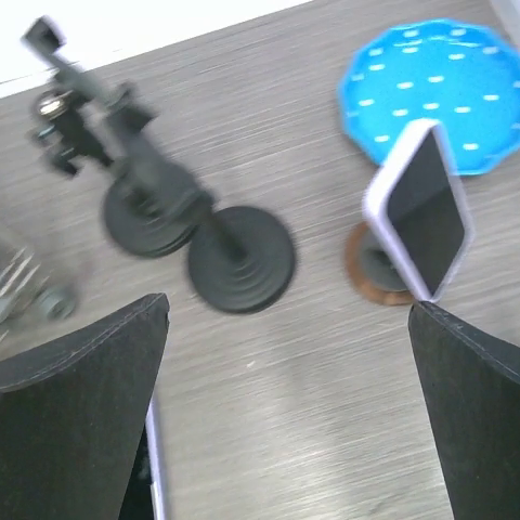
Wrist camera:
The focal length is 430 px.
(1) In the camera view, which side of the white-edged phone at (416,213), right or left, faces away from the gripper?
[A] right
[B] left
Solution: [A]
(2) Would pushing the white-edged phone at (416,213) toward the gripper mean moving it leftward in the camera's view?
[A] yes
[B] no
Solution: [A]
